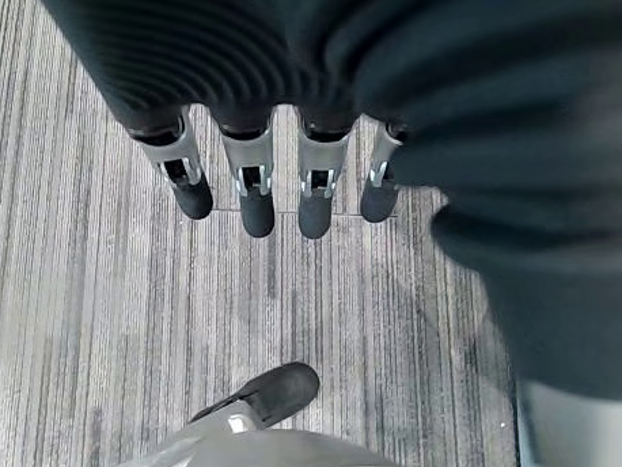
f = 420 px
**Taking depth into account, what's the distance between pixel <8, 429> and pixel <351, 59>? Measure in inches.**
Going straight from pixel <8, 429> to pixel <351, 59> covers 23.9 in.

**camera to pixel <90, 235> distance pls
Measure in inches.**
Seen from the camera, pixel <90, 235> lies at a depth of 21.8 in.

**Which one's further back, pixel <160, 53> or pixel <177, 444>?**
Out of pixel <160, 53> and pixel <177, 444>, the one further from the camera is pixel <177, 444>.

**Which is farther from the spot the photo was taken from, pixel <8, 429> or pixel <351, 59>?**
Looking at pixel <8, 429> and pixel <351, 59>, the one further back is pixel <8, 429>.

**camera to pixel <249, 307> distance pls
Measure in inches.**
The camera is separated from pixel <249, 307> by 21.6 in.

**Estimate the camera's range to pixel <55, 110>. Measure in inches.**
By my estimate, pixel <55, 110> is 23.5 in from the camera.

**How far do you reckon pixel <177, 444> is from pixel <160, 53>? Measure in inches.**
Taking depth into account, pixel <177, 444> and pixel <160, 53> are 9.7 in apart.

